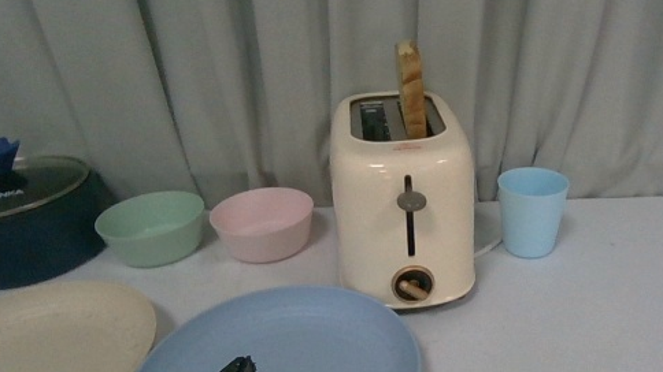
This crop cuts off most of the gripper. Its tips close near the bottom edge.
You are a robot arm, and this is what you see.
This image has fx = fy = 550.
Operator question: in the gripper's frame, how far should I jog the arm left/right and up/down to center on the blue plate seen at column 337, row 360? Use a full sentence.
Aligning the claw with the blue plate seen at column 337, row 360 in the end effector's frame takes 2.8 inches to the left and 10.3 inches down.
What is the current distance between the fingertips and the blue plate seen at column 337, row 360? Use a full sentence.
The separation between the fingertips and the blue plate measures 15.4 inches.
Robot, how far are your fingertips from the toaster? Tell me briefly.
Straight-line range from the fingertips to the toaster: 14.0 inches.
